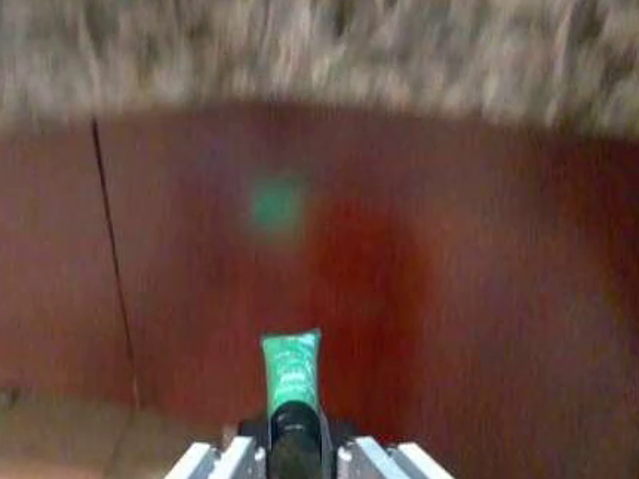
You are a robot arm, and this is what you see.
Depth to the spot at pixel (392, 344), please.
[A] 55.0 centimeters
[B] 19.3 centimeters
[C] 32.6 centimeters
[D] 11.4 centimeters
[A] 55.0 centimeters
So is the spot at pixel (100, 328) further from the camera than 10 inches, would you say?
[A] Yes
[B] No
[A] Yes
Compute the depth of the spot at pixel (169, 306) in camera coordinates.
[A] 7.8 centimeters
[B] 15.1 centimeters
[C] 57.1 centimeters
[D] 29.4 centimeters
[C] 57.1 centimeters
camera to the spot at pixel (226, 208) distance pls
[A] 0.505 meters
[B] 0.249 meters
[A] 0.505 meters
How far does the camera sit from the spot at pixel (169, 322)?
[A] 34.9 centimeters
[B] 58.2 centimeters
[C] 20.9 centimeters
[B] 58.2 centimeters
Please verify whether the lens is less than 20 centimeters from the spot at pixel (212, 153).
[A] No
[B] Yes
[A] No
